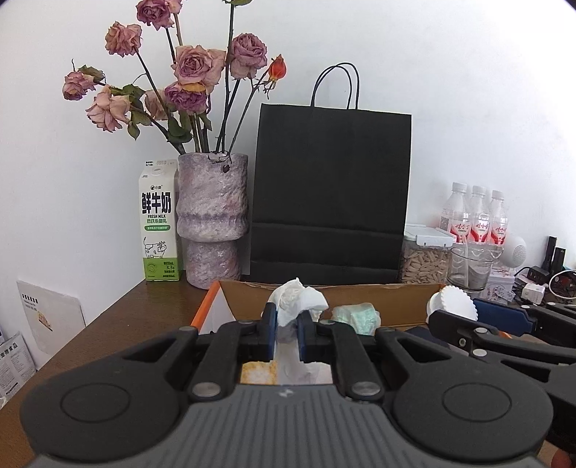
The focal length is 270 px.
Which of point (258, 369) or point (235, 313) is the shorter distance from the camera?
point (258, 369)

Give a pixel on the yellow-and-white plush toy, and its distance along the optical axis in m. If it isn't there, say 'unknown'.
unknown

